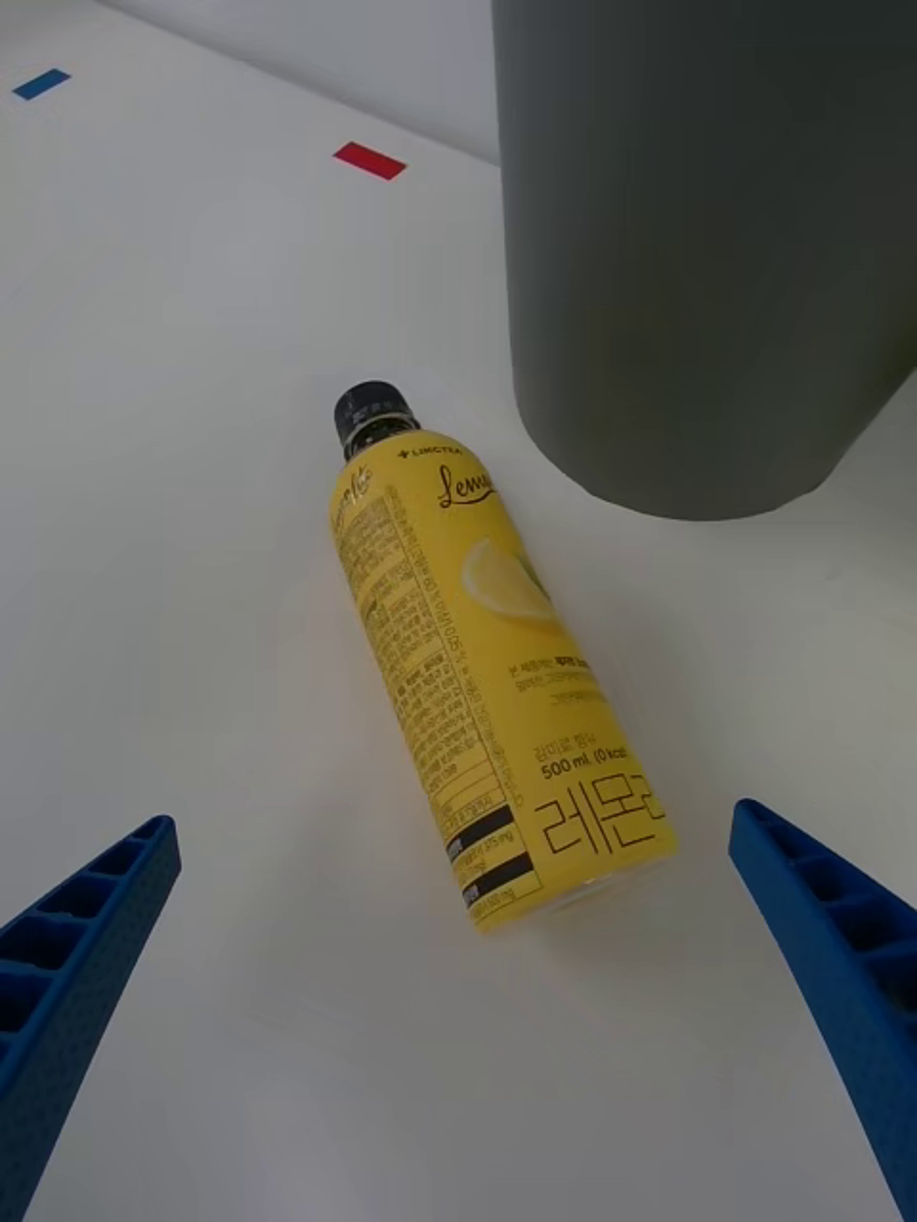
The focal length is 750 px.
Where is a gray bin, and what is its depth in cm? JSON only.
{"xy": [717, 256], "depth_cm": 20.3}
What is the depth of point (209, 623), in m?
0.30
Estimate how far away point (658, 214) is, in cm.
20.0
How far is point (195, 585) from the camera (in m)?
0.31
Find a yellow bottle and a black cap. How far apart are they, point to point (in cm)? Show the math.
Yellow bottle: at (516, 757), depth ~ 20.2 cm
Black cap: at (352, 413), depth ~ 28.9 cm
Offset in the image plane ~ 12.9 cm
Depth offset = 28.9 - 20.2 = 8.7 cm
Straight-line distance = sqrt(offset in the image plane**2 + depth offset**2) = sqrt(12.9**2 + 8.7**2) = 15.6 cm
